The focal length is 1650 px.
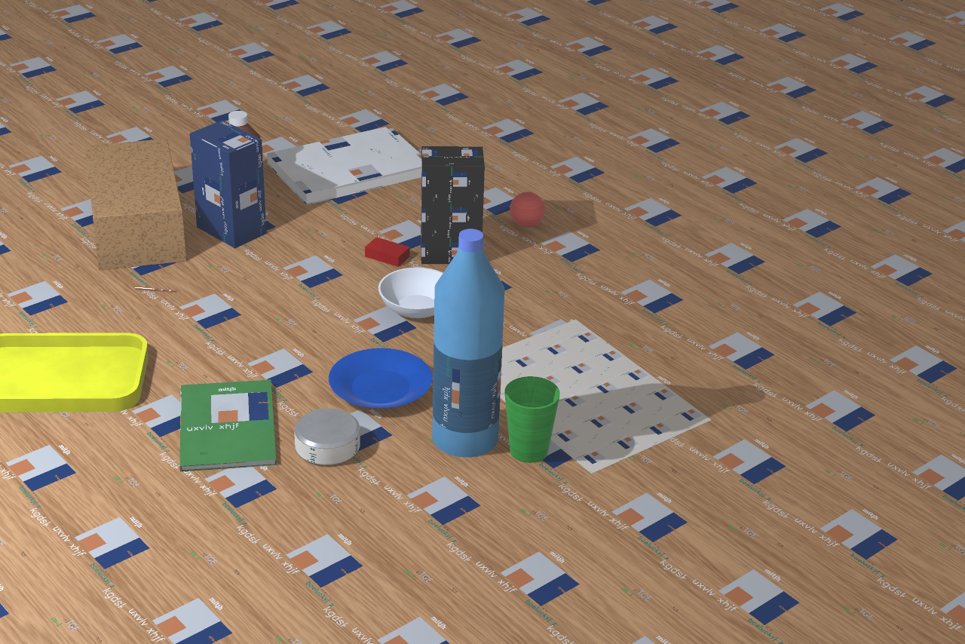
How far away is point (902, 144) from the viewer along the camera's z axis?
295.0 cm

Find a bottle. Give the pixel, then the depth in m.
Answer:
(467, 351), 2.068 m

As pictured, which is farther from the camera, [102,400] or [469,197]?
[469,197]

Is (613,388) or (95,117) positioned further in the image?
(95,117)

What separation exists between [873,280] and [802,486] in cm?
54.8

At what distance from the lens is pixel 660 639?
1889mm

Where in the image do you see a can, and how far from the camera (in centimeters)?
(327,437), 213.0 centimeters

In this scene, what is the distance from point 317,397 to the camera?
226.2 centimetres

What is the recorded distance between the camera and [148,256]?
2526 millimetres

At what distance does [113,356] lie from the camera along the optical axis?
7.624 feet

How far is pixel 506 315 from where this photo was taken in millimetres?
2446

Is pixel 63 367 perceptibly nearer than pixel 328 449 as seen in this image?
No

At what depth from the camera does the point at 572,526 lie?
2050 millimetres

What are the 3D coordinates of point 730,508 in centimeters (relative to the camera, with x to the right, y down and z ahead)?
(31.4, 23.6, 208.8)

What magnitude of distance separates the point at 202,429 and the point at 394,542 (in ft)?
1.10

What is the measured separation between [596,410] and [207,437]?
0.53m

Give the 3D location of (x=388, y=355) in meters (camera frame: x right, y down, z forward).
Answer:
(-0.132, 0.047, 2.323)

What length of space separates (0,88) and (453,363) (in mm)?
1364

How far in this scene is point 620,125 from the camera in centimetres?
298.1
